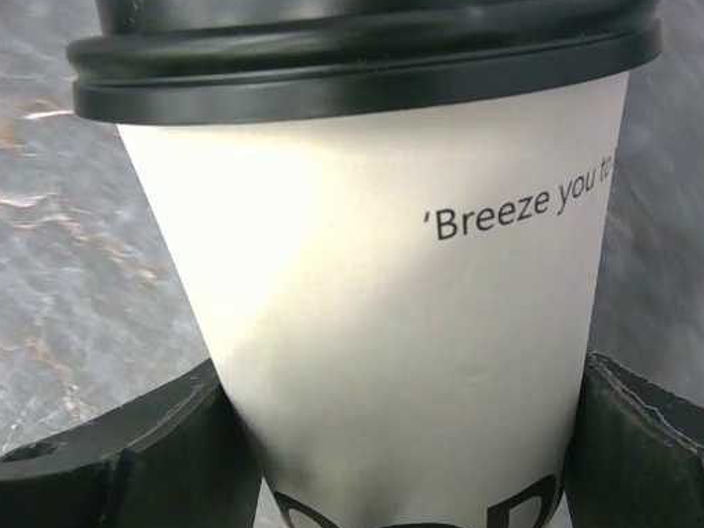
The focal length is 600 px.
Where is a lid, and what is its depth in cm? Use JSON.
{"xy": [265, 31], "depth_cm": 6.1}
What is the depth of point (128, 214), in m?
0.22
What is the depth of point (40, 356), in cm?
21.7
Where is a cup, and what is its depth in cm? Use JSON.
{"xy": [371, 126], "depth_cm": 6.4}
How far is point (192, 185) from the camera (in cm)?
7.4
